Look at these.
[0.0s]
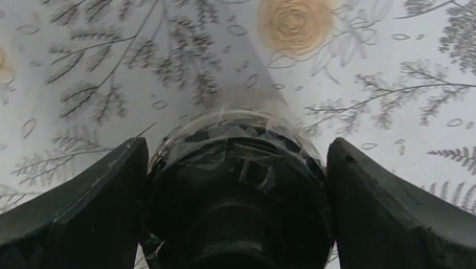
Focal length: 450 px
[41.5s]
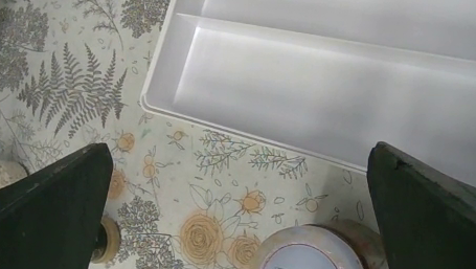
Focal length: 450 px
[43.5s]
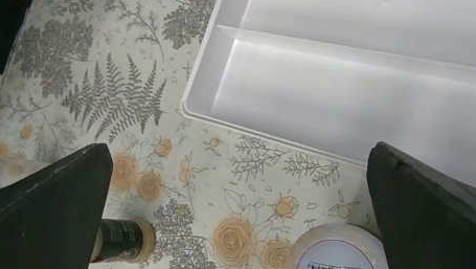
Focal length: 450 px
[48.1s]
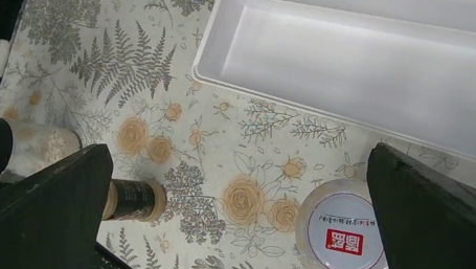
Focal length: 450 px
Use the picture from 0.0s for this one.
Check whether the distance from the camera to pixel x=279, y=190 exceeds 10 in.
No
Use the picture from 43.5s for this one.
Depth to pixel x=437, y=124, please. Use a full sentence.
Relative to the camera, pixel x=437, y=124 sits at a depth of 12.6 in.
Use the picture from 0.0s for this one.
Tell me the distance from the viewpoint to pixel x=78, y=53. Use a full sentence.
The range from the camera to pixel x=78, y=53 is 9.0 in.
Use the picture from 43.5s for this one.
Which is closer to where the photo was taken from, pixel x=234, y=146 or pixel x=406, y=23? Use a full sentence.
In the depth comparison of pixel x=234, y=146 and pixel x=406, y=23, the closer one is pixel x=406, y=23.
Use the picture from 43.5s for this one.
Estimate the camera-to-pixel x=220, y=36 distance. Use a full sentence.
Pixel x=220, y=36 lies at roughly 15.8 in from the camera.
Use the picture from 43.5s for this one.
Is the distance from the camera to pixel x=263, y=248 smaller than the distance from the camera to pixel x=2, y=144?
Yes
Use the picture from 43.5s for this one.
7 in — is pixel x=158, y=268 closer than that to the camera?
No
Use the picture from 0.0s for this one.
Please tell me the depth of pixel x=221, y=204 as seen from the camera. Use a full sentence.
Pixel x=221, y=204 is at a depth of 4.8 in.
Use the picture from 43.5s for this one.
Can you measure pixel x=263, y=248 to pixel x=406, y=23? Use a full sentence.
The distance of pixel x=263, y=248 from pixel x=406, y=23 is about 8.3 in.
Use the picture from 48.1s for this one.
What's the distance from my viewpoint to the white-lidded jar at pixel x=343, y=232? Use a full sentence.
The camera sees the white-lidded jar at pixel x=343, y=232 at a depth of 10.2 in.
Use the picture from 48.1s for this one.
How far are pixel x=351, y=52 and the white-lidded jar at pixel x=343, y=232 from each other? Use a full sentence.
The direct distance between pixel x=351, y=52 and the white-lidded jar at pixel x=343, y=232 works out to 6.6 in.
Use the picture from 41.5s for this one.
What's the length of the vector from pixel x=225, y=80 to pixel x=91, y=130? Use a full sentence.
The Euclidean distance from pixel x=225, y=80 to pixel x=91, y=130 measures 6.0 in.
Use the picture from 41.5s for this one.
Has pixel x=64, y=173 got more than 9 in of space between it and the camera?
No
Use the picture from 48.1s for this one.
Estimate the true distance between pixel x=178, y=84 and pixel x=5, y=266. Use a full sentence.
Taking depth into account, pixel x=178, y=84 and pixel x=5, y=266 are 14.8 in apart.
